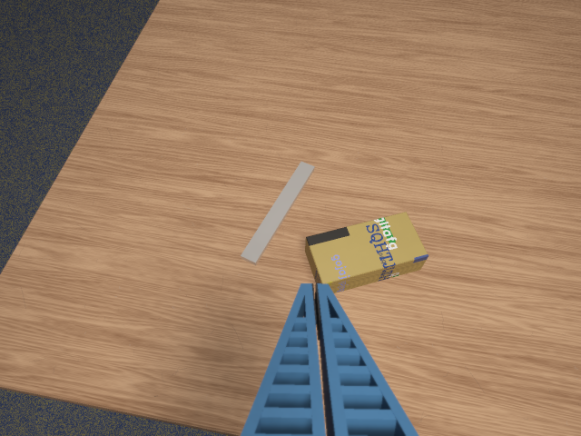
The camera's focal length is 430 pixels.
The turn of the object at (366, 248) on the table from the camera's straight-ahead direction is 74°.
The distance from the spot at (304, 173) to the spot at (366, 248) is 13.3 cm.
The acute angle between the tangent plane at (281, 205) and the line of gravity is 90°.
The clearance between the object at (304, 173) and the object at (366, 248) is 3.9 cm.
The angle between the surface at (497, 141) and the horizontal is 0°.
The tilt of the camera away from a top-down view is 32°.
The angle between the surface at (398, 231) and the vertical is 90°.
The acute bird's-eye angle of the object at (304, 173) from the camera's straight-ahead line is 27°.
